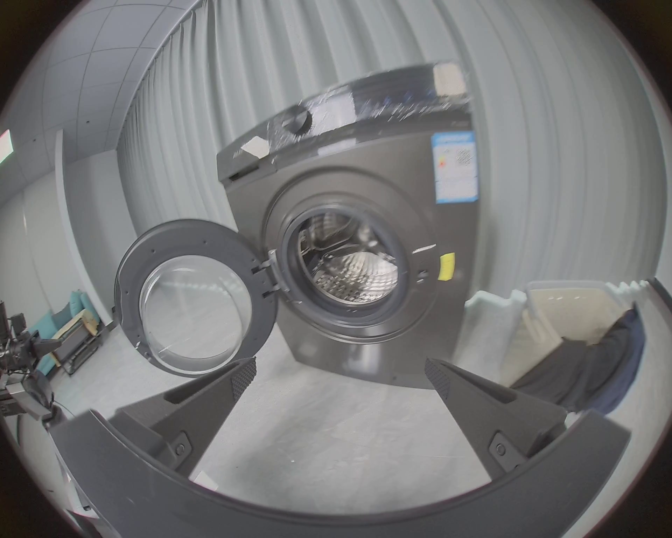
- depth reading for point (484, 313): 746 mm
- depth reading for point (218, 264): 401 mm
- depth reading for point (388, 191): 300 mm
